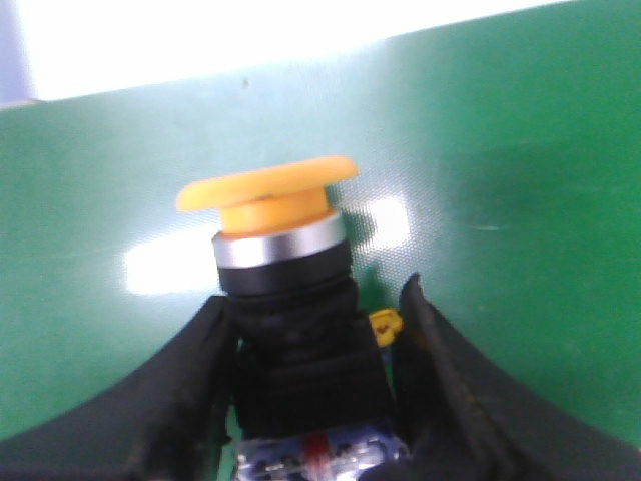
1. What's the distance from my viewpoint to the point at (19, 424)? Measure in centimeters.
It's about 17.4cm away.
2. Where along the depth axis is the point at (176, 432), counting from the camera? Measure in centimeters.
7.5cm from the camera.
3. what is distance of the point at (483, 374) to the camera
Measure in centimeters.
It's roughly 8.4cm from the lens.
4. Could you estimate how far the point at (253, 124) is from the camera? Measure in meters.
0.173m, roughly.
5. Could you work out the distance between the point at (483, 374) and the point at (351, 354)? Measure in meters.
Approximately 0.032m.
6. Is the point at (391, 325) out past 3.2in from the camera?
yes
